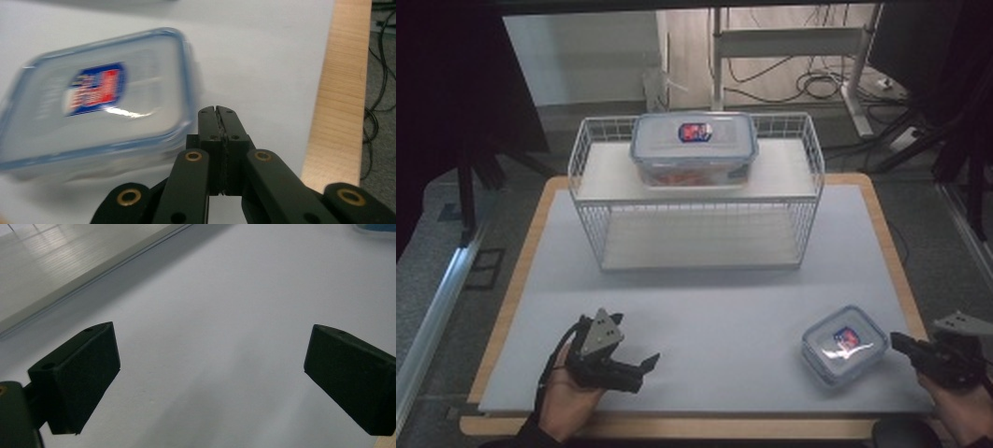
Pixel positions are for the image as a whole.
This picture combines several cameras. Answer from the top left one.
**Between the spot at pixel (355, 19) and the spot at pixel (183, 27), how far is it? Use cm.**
About 19 cm.

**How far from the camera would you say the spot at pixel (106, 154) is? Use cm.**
About 15 cm.

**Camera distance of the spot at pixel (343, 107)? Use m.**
About 0.17 m.

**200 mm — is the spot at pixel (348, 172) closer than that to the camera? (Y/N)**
Y.

